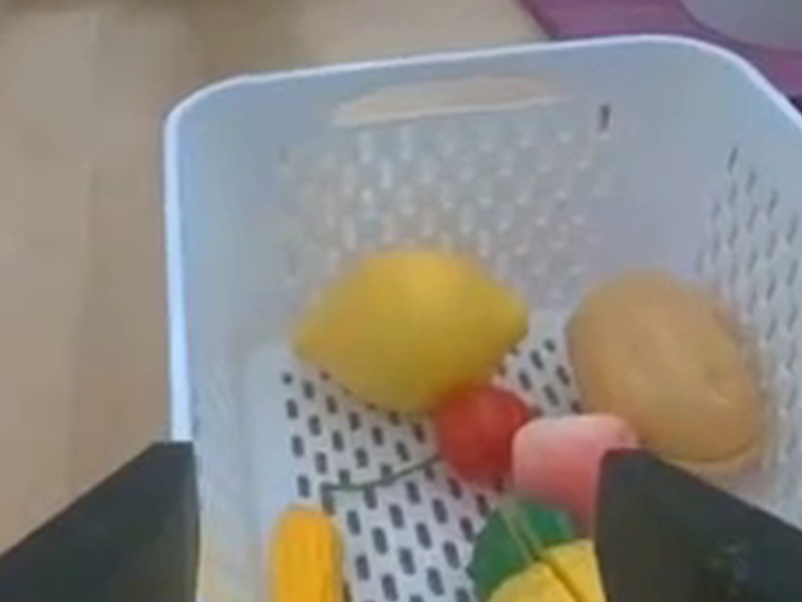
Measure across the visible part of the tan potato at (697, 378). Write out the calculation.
Physical span ≈ 5.6 cm
Endpoints: (572, 316), (773, 416)
Apparent span = √((773 − 572)² + (416 − 316)²) = 225 px
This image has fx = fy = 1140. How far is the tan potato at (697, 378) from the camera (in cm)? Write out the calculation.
Distance from the camera = focal length × physical span / apparent span = 1140 × 5.6 / 225 = 28.4 cm
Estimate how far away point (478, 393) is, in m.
0.295
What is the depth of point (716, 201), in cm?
30.1
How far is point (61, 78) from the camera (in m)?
0.493
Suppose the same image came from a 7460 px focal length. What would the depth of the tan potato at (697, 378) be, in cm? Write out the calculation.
Distance from the camera = focal length × physical span / apparent span = 7460 × 5.6 / 225 = 185.7 cm
